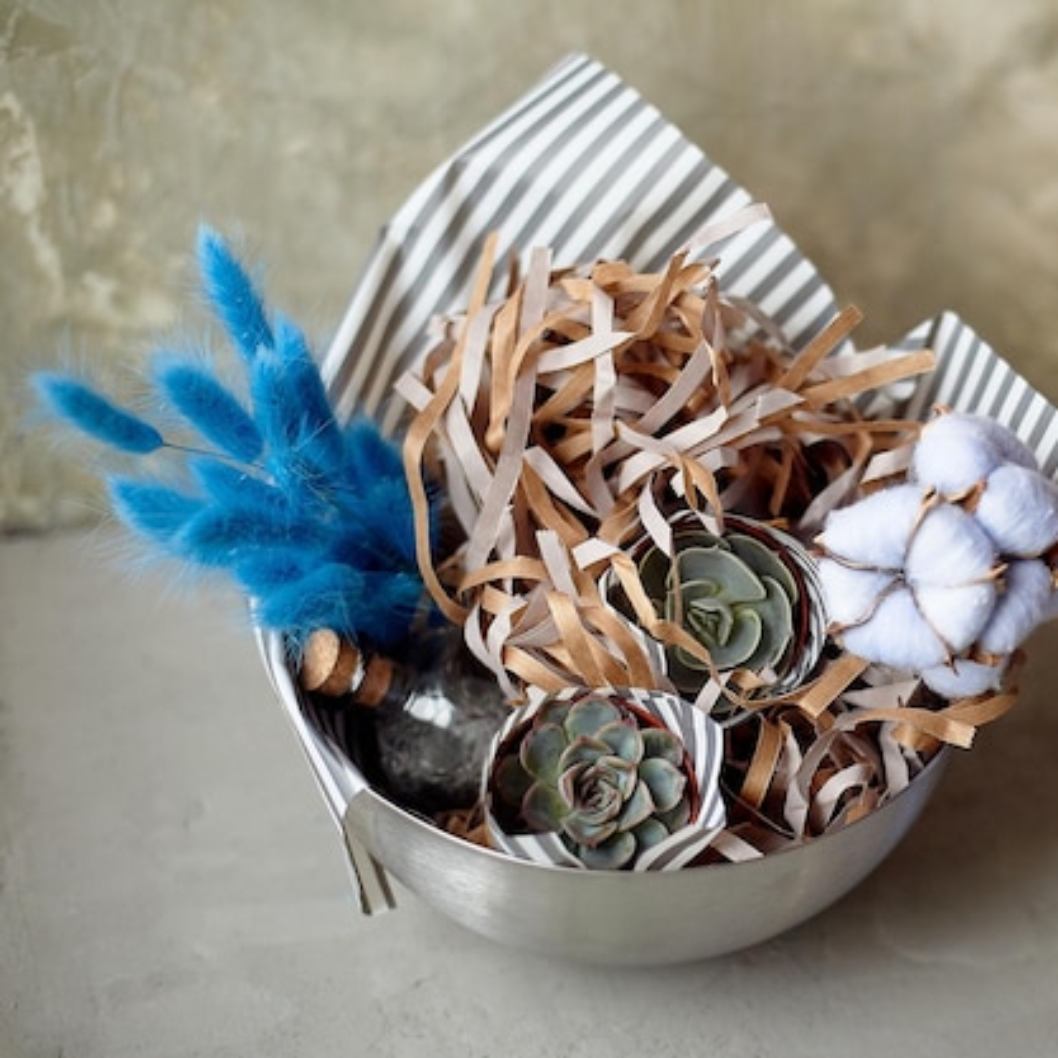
How much greater is the camera distance to the spot at (511, 46) than to the green succulent rosette located at (605, 780) (millimetres)?
198 millimeters
What is the Euclidean distance between the silver metal bowl located at (569, 891) and the green succulent rosette located at (605, 780) (millimetres)?
35 millimeters
distance camera the blue dried bunny tail located at (333, 600)
In millimetres, please.
771 millimeters
how far away is the spot at (744, 780) from the blue dried bunny tail located at (333, 600)
In millimetres, please.
135 millimeters
Give the depth of the silver metal bowl located at (569, 891) relative to the camera. In millimetres, please.
741 millimeters
What's the distance to the spot at (166, 242) from the camera position (millimetres)?
949 millimeters
